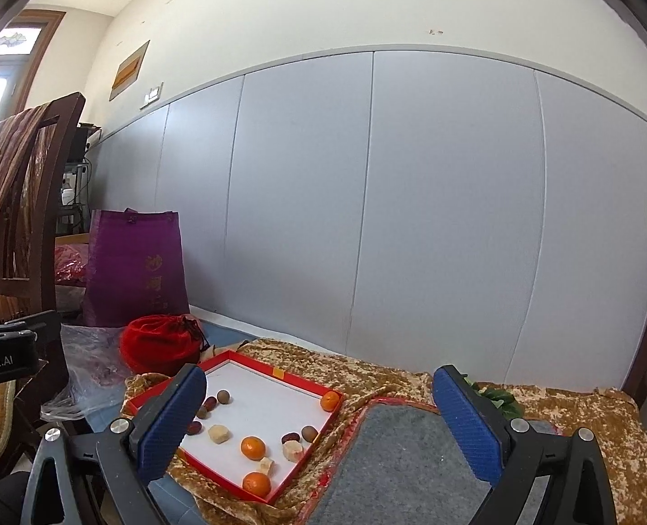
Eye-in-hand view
From this vantage point, how far off is pixel (84,248)?
Answer:
roughly 25.1 in
Which object has the greater depth, pixel (242,305) or pixel (305,85)?
Answer:
pixel (242,305)
Report the point-to-point distance between pixel (158,275) and pixel (84,248).
Answer:
roughly 15.7 in
